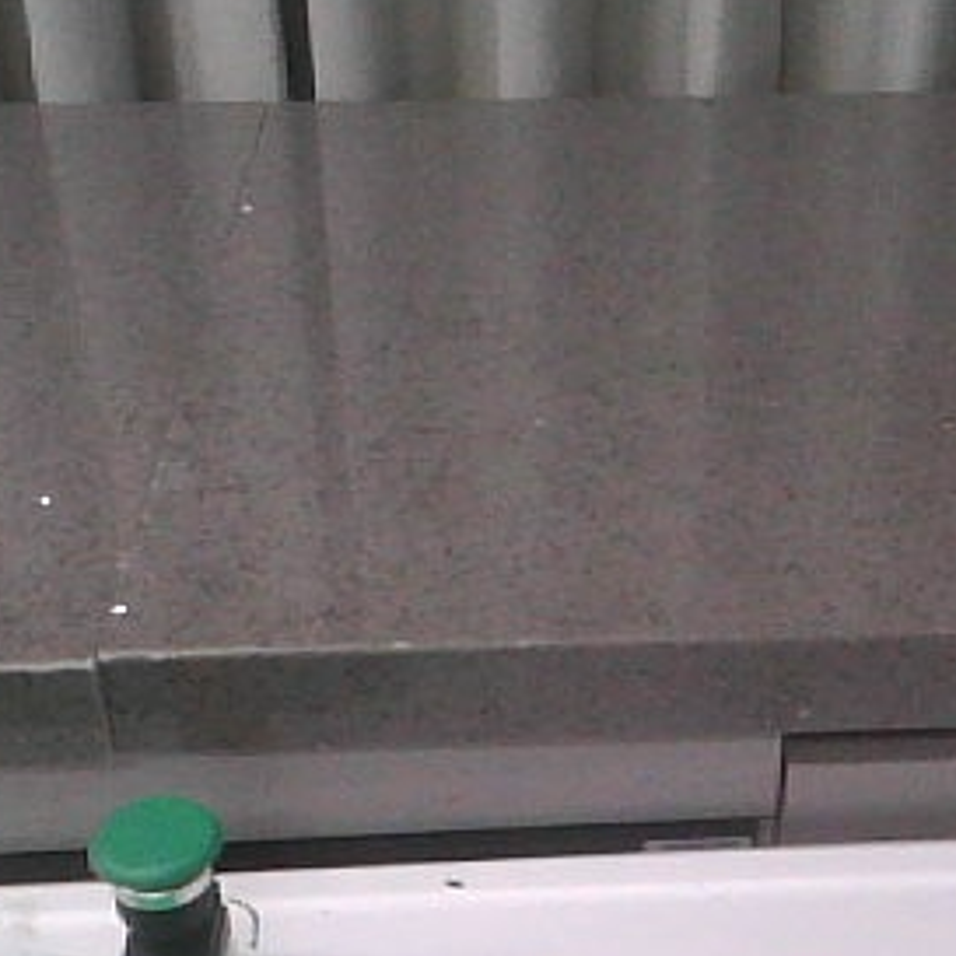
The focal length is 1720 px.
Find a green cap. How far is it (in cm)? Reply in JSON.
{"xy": [155, 845], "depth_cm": 50.6}
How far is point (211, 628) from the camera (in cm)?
56.8
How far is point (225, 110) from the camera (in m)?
1.08
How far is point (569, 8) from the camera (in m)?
1.08
